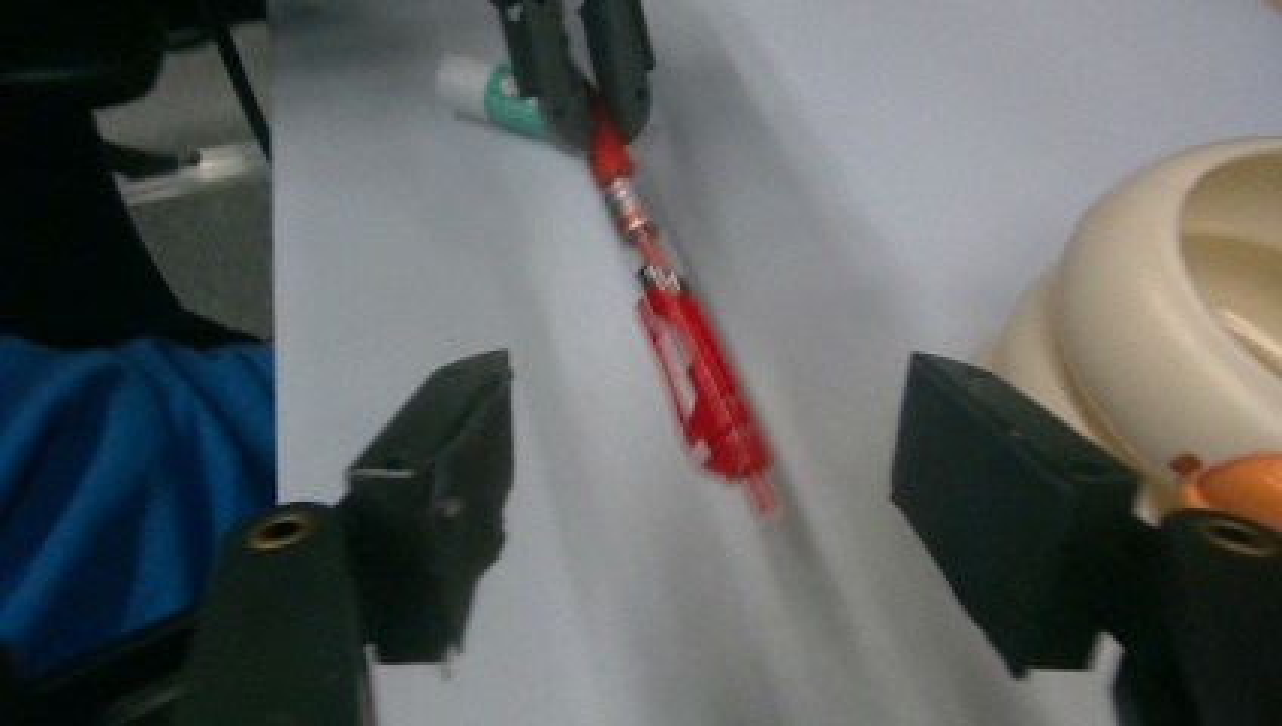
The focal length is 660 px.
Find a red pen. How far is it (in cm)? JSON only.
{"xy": [724, 437], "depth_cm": 13.3}
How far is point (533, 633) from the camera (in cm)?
19.3
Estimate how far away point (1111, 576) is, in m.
0.07
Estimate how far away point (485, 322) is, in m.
0.25
